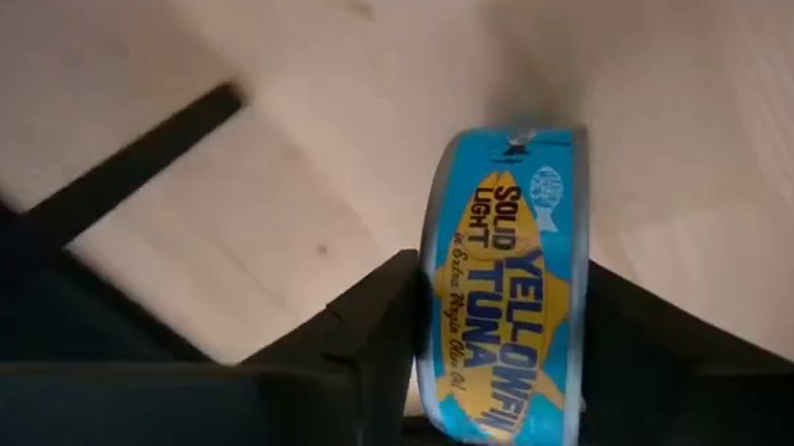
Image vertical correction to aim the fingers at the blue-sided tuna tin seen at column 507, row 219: Up
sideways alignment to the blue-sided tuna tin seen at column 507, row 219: Right: 0.1 centimetres
